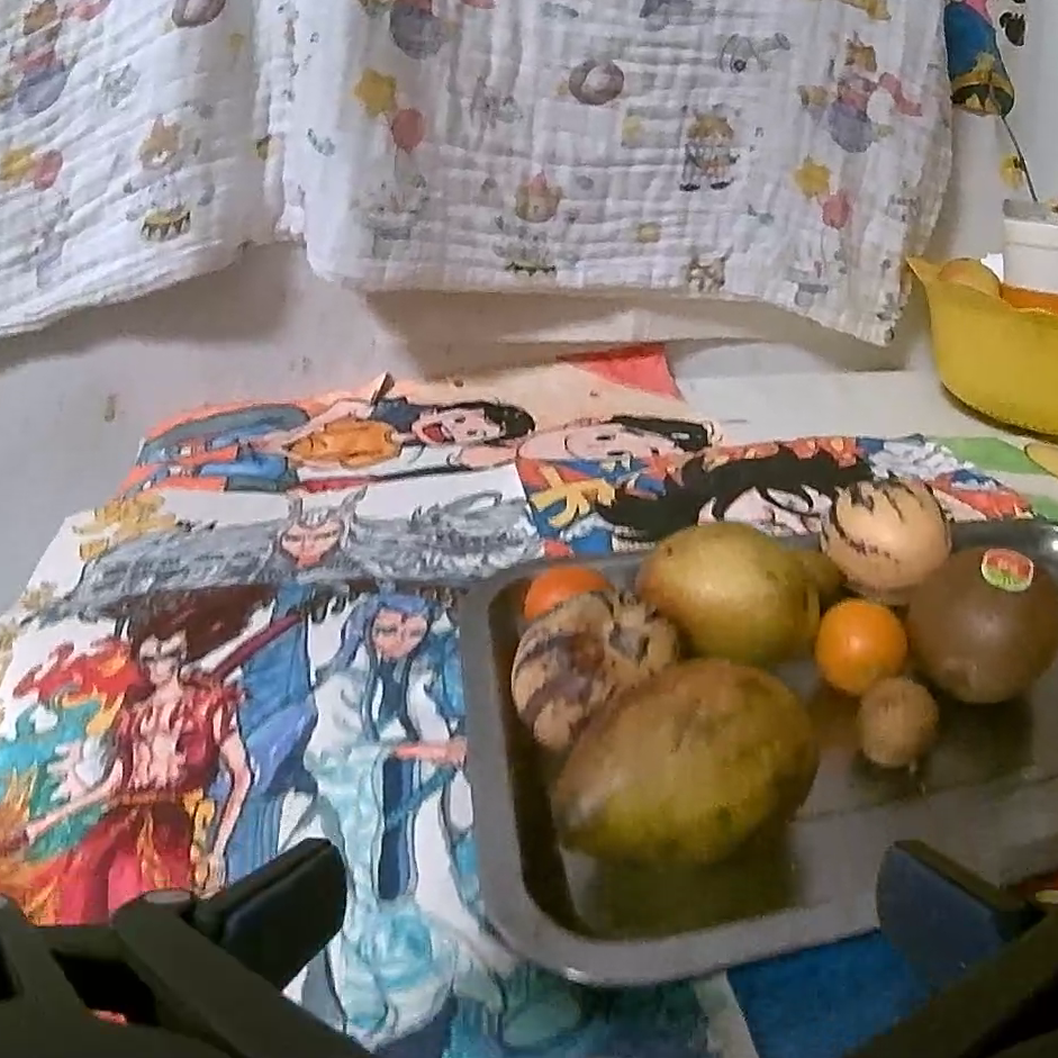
(1) What's the end-to-end length of the yellow-green fruit near [701, 760]? Report lengths in cm. Just the number.
Solution: 7.0
(2) Width across the yellow-green fruit near [701, 760], please. Report lengths in cm. Just the number.
Solution: 4.8
(3) Identify whichever of the yellow-green fruit near [701, 760] and the small round brown fruit near [900, 720] lies farther from the camera.
Solution: small round brown fruit
